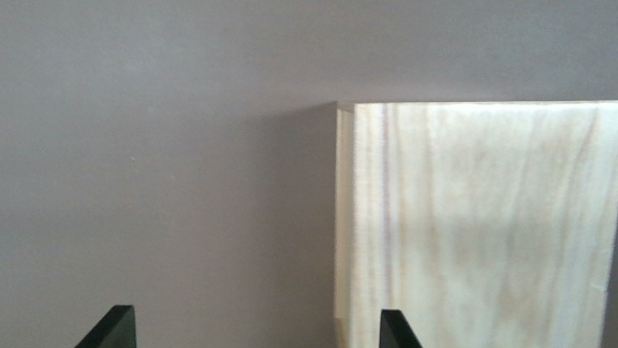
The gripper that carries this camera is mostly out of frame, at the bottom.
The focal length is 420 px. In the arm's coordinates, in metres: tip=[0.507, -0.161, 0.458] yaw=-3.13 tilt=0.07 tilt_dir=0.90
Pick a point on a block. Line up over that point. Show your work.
Block: pixel (477, 208)
Where the gripper would land: (291, 173)
Gap right in the picture ~ 0.189 m
Gap up in the picture ~ -0.008 m
Picture right, in the arm's axes = (cos(yaw), sin(yaw)) = (cos(-3.13), sin(-3.13)) = (-1.000, -0.012)
Picture up, in the arm's axes = (-sin(yaw), cos(yaw)) = (0.012, -1.000)
Move = gap right * picture right + gap up * picture up = 0.189 * (-1.000, -0.012) + (-0.008) * (0.012, -1.000) = (-0.189, 0.006) m
Target = tip + move = (0.507, -0.161) + (-0.189, 0.006) = (0.318, -0.155) m
Length of the move = sqrt((-0.189)**2 + 0.006**2) = 0.189 m
Lined up to begin with (within 0.02 m)? 0.189 >= 0.02, so no
